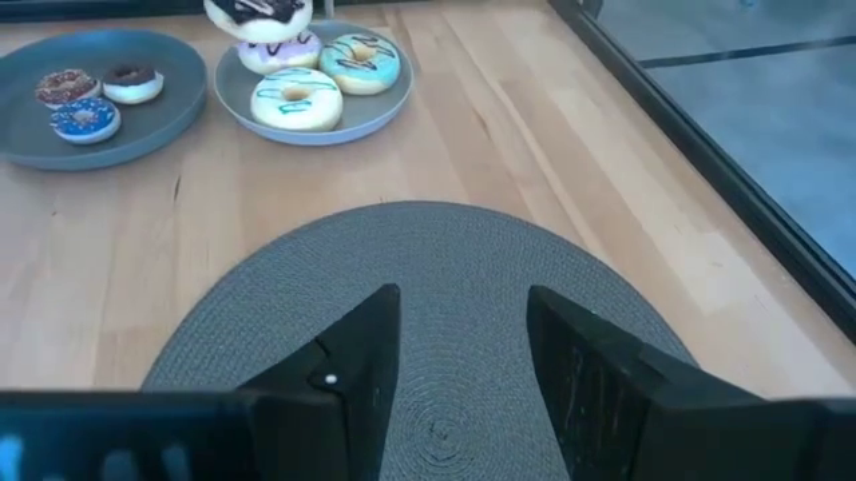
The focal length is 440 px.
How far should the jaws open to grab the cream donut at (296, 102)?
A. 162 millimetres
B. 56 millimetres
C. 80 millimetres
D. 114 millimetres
C. 80 millimetres

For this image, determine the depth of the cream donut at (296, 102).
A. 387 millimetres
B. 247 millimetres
A. 387 millimetres

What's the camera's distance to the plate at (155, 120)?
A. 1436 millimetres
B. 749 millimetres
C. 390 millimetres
C. 390 millimetres

